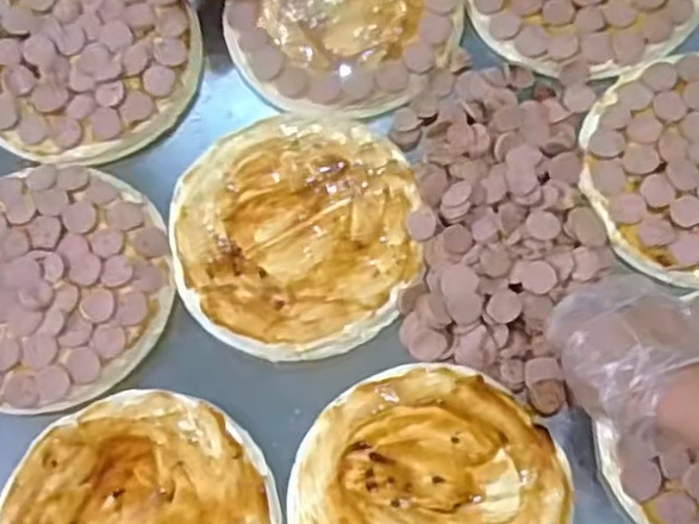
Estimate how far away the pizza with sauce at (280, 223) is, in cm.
63.7
